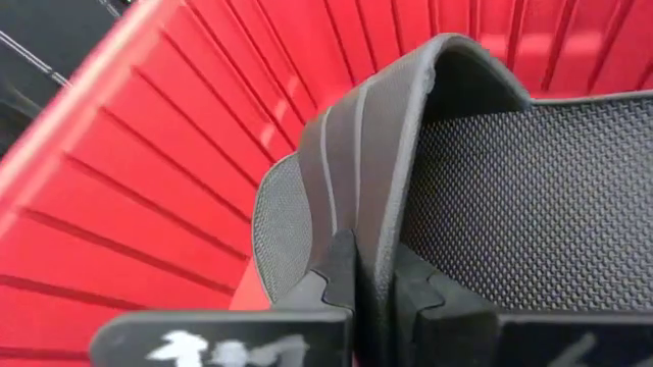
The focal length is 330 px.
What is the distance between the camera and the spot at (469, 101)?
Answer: 13 centimetres
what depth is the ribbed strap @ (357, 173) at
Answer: 10 centimetres
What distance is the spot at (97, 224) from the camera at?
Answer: 19 centimetres
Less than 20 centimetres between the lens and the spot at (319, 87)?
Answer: No
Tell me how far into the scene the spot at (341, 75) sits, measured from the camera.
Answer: 37 centimetres
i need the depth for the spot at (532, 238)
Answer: 11 centimetres
